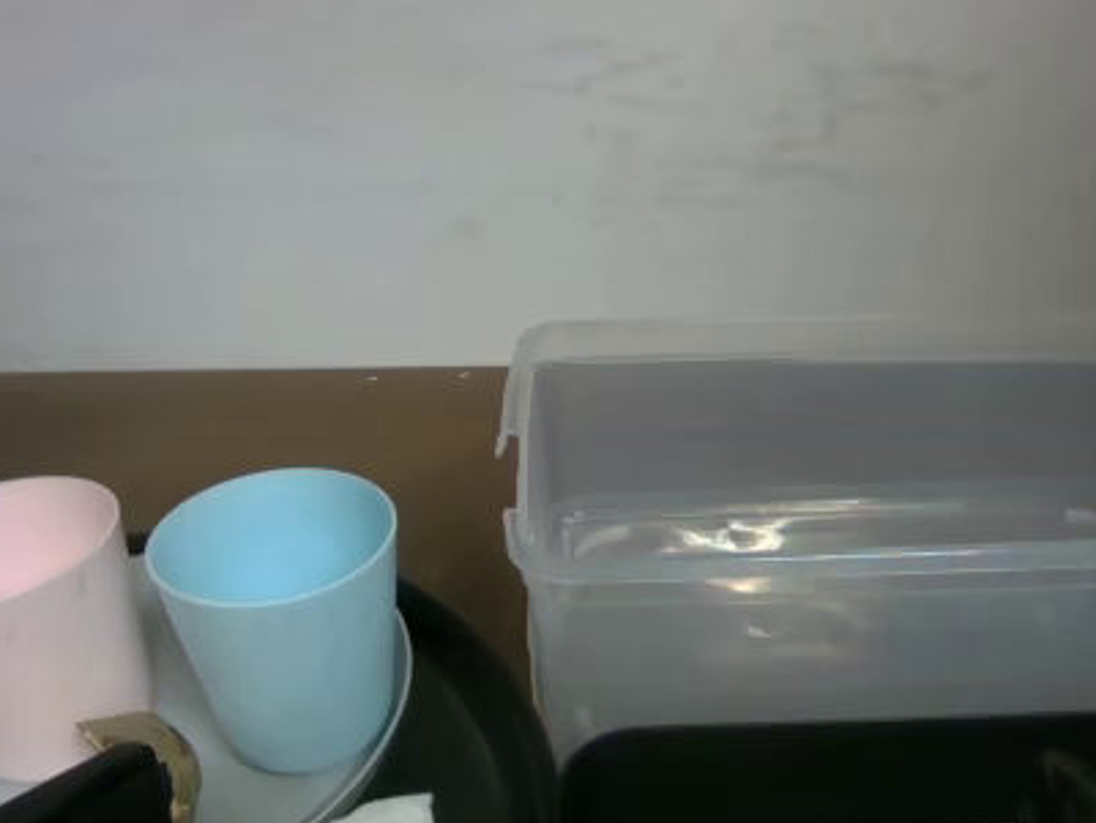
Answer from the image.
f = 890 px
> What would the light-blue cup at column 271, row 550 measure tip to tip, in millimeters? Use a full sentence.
The length of the light-blue cup at column 271, row 550 is about 102 mm.
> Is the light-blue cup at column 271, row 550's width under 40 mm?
no
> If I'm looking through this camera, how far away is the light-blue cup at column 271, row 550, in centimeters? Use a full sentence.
The estimated depth of the light-blue cup at column 271, row 550 from the camera is 31.9 cm.
